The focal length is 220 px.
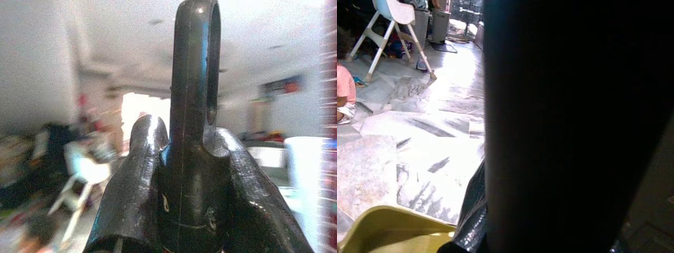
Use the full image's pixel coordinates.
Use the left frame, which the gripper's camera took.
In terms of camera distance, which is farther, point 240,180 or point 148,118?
point 148,118

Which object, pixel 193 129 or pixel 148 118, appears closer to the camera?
pixel 193 129

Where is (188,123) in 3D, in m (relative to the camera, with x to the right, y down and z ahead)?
(0.005, -0.001, 0.059)

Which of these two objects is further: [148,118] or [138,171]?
[148,118]

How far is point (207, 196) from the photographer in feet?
0.19

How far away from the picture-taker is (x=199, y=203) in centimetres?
5.9

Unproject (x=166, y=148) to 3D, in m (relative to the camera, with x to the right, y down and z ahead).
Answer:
(-0.001, 0.007, 0.064)

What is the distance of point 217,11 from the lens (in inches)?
2.66

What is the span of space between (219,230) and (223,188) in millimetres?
12

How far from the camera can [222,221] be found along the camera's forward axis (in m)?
0.06

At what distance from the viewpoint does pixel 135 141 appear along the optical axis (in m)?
0.08

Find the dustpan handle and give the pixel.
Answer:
[196, 63]

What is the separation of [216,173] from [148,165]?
2.0 centimetres

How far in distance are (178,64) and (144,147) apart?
0.094 ft

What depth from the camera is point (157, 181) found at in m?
0.06

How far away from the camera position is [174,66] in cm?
6.2

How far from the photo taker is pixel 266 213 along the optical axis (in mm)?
52

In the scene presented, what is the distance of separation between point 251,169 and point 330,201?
49.8cm
